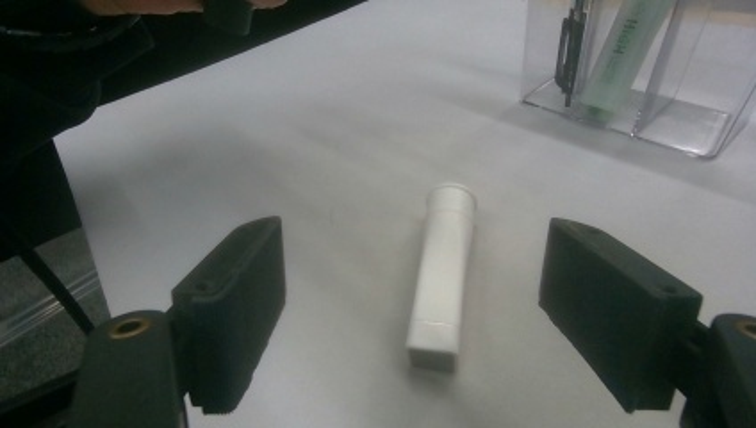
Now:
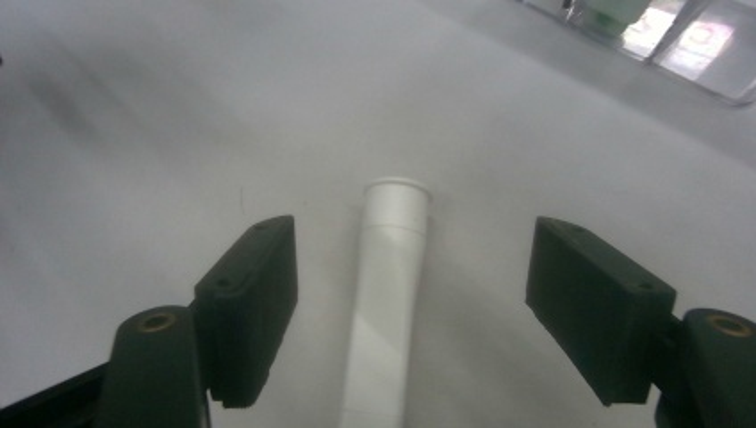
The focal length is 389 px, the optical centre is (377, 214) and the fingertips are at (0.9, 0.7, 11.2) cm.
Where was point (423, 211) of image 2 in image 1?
[471, 210]
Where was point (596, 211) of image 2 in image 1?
[604, 223]
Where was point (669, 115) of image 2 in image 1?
[653, 165]
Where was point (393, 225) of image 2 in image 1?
[452, 211]
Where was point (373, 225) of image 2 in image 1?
[437, 211]
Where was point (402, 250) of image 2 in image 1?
[459, 230]
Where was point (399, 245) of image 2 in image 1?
[457, 226]
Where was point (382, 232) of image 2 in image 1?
[444, 215]
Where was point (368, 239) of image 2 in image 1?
[432, 221]
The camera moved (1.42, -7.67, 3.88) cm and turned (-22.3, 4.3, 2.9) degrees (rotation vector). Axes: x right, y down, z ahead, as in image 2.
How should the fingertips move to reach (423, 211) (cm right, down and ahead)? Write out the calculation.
Match in image 1: (471, 210)
Lens distortion: small
With the camera's turn undone = (471, 210) rotated by (22.3, -4.3, -2.9) degrees = (443, 47)
Disparity in y = 47 - 211 = -164 px
Pixels from centre = 47 - 214 = -167 px
Depth = (focal length × move down - pixels from centre × move ahead) / disparity = (389 × (-7.67) - (-167) × 3.88) / (-164) = (-2983.63 - (-647.96)) / (-164) = -2335.67 / (-164) = 14.2 cm
Right of the camera = (x - centre x) × depth / focal length = (423 - 377) × 14.2 / 389 = 1.7 cm
Down from the camera = (y - centre y) × depth / focal length = (211 - 214) × 14.2 / 389 = -0.1 cm
Offset = (right, down, depth) - fingertips = (1.7, -0.1, 14.2) - (0.9, 0.7, 11.2) = (0.8, -0.8, 3.0) cm
Would closing now pinch that exact spot? no
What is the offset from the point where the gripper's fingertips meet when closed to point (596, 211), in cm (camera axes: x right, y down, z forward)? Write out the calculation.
Match in image 1: (604, 223)
Lens distortion: small
With the camera's turn undone = (604, 223) rotated by (22.3, -4.3, -2.9) degrees = (578, 56)
Disparity in y = 56 - 211 = -155 px
Pixels from centre = 56 - 214 = -158 px
Depth = (focal length × move down - pixels from centre × move ahead) / disparity = (389 × (-7.67) - (-158) × 3.88) / (-155) = (-2983.63 - (-613.04)) / (-155) = -2370.59 / (-155) = 15.3 cm
Right of the camera = (x - centre x) × depth / focal length = (596 - 377) × 15.3 / 389 = 8.6 cm
Down from the camera = (y - centre y) × depth / focal length = (211 - 214) × 15.3 / 389 = -0.1 cm
Offset = (right, down, depth) - fingertips = (8.6, -0.1, 15.3) - (0.9, 0.7, 11.2) = (7.7, -0.8, 4.1) cm
Would closing now pinch that exact spot? no
